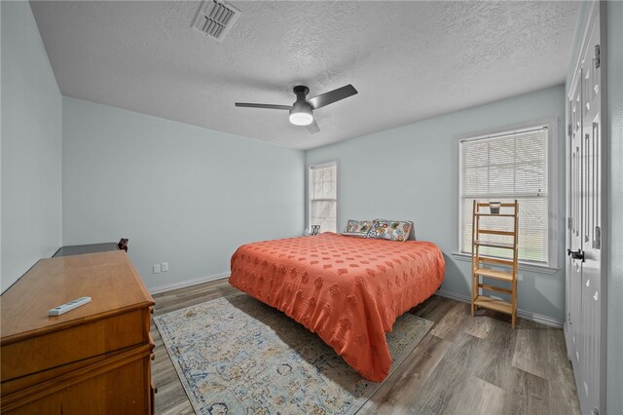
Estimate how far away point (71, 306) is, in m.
0.928
